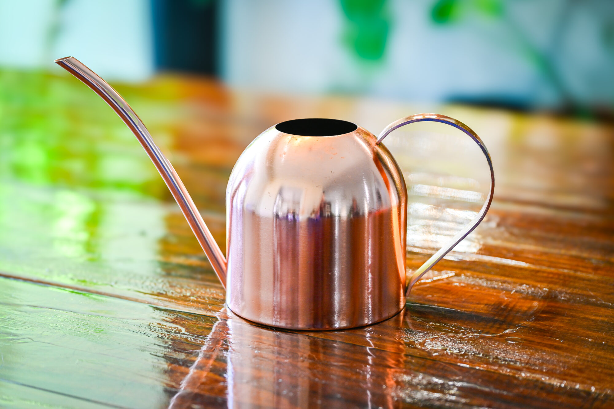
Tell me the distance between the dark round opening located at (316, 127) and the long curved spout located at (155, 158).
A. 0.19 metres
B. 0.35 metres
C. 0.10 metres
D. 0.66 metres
C.
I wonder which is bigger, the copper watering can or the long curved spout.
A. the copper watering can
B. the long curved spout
A.
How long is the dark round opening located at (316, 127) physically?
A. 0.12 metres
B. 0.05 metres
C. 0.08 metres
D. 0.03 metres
B.
